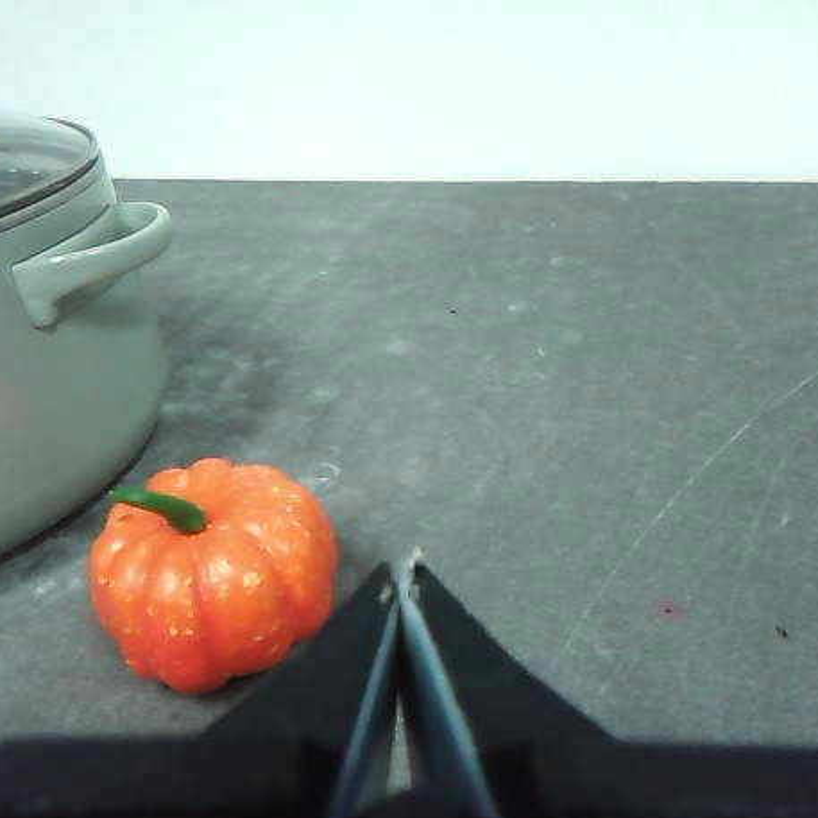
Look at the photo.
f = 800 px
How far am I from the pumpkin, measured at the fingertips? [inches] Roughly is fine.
5
